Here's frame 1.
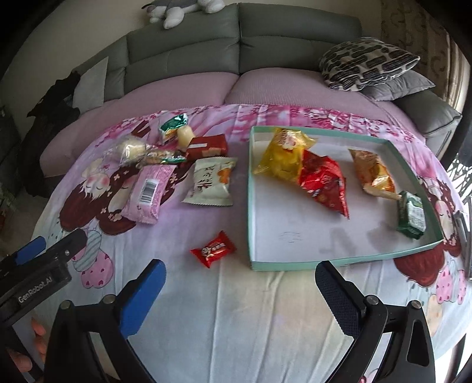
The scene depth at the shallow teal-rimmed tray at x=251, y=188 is 210 millimeters.
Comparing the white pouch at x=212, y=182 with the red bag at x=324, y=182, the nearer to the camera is the red bag.
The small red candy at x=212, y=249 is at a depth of 183 millimeters.
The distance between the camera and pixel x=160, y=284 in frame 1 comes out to 96 millimeters.
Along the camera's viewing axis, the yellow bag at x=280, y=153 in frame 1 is 217 millimeters out.
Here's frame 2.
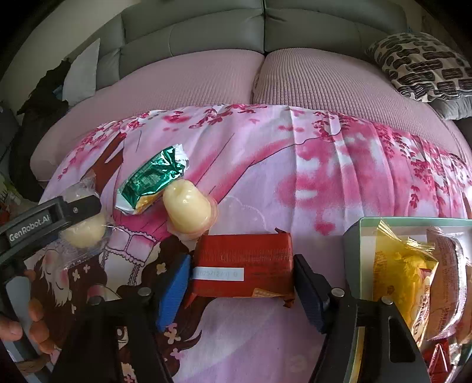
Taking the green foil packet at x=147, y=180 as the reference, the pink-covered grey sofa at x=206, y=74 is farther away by 244 millimeters.
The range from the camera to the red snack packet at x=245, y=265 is 106 millimeters.
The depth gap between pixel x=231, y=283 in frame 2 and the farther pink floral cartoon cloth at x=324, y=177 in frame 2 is 53 millimeters.
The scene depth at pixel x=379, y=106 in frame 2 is 219 millimeters.
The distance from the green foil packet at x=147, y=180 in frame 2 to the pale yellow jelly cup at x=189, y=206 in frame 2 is 38 millimeters.
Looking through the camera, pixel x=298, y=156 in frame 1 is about 219 millimeters away.
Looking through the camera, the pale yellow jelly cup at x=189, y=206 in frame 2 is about 130 millimeters away.
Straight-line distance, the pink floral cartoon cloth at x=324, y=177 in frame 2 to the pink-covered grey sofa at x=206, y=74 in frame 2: 411 millimeters.
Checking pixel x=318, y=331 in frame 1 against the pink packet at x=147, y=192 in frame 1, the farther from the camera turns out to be the pink packet at x=147, y=192 in frame 1.
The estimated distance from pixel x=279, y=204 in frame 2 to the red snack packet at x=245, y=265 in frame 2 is 63 millimeters.
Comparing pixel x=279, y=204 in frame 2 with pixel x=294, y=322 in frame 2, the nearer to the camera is pixel x=294, y=322 in frame 2.
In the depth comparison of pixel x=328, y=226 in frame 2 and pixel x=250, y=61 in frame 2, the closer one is pixel x=328, y=226 in frame 2.
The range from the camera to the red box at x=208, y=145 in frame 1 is 278 millimeters.
